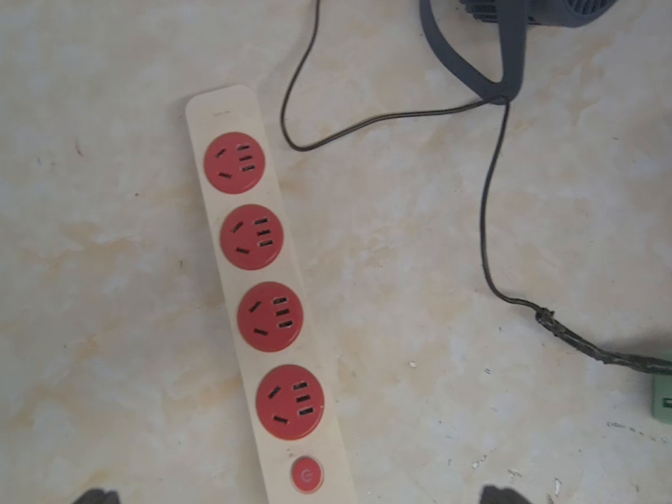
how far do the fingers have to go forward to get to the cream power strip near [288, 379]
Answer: Estimated 10.4 centimeters.
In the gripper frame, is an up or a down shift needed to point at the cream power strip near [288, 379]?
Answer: It's down in the gripper's frame.
